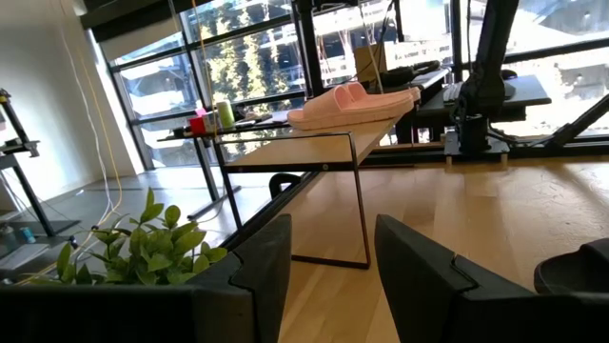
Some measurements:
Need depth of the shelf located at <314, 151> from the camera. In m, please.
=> 0.400 meters.
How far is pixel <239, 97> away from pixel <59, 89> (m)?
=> 2.139 meters
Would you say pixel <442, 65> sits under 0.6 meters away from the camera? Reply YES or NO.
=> NO
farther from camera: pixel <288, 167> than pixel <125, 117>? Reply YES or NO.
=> NO
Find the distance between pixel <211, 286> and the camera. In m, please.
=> 0.058 meters.
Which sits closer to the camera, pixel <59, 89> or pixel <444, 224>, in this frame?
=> Pixel <444, 224> is closer to the camera.
